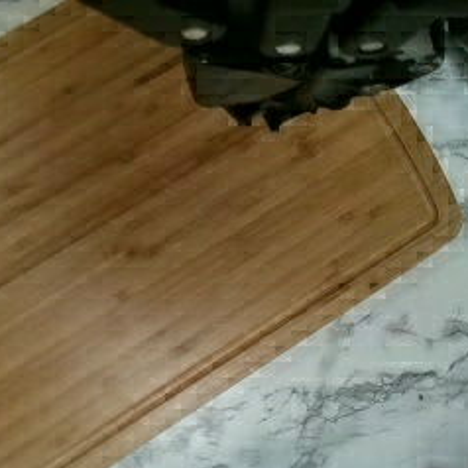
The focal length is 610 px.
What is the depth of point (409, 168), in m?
0.426
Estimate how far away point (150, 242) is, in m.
0.412
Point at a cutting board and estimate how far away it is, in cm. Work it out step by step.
Pixel: (67, 248)
Edge pixels: (4, 38), (207, 397)
Apparent size = √((207 − 4)² + (397 − 38)²) = 412 px
Real size ≈ 29.2 cm
Distance = focal length × real size / apparent size = 610 × 29.2 / 412 = 43.2 cm
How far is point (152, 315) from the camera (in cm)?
40.3
